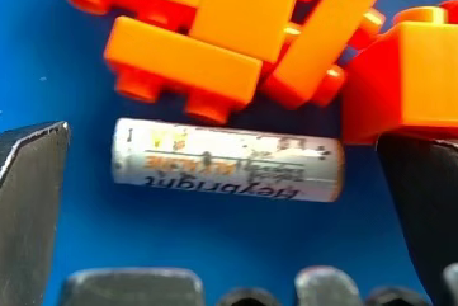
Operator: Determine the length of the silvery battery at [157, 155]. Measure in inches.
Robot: About 1.8 in
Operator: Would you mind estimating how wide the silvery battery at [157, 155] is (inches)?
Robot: About 0.5 in
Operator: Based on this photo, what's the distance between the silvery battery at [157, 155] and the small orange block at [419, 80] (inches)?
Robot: About 1.9 in
